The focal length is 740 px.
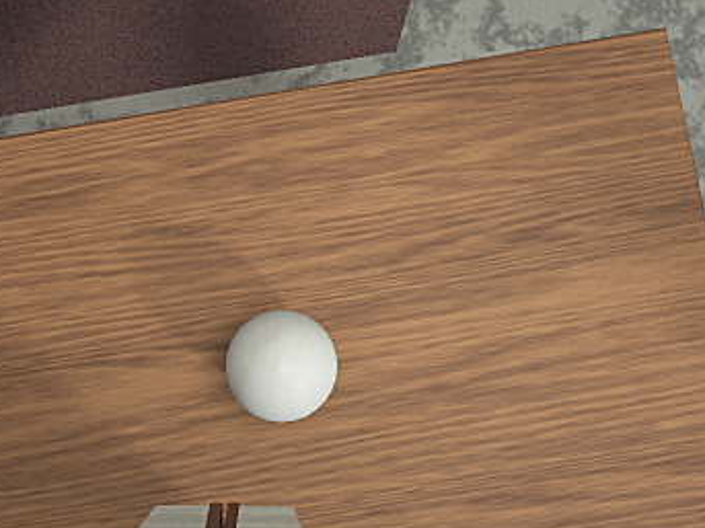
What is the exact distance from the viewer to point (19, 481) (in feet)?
0.962

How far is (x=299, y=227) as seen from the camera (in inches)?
12.21

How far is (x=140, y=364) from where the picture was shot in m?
0.301

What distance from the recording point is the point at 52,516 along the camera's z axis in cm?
29.3

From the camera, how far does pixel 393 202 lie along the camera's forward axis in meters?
0.313

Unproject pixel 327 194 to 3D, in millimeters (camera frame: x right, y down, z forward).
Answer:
(-11, -30, 312)

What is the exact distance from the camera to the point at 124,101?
1.028 m

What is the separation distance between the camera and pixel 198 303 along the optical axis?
12.00 inches

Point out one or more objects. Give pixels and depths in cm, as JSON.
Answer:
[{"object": "ball", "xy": [280, 366], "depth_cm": 26.1}]

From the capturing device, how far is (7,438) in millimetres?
295
